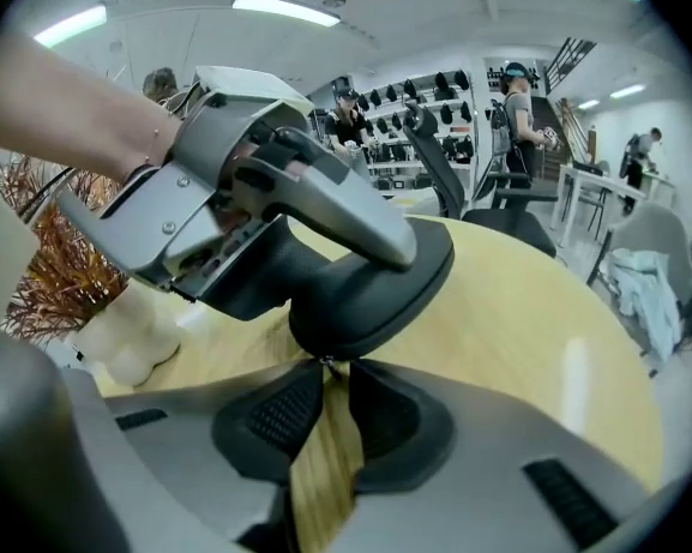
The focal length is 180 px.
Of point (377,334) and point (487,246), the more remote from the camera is point (487,246).
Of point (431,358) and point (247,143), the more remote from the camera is point (431,358).
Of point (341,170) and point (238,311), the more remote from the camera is point (238,311).
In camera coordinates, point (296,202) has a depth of 97 mm.
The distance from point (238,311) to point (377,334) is 103 mm.
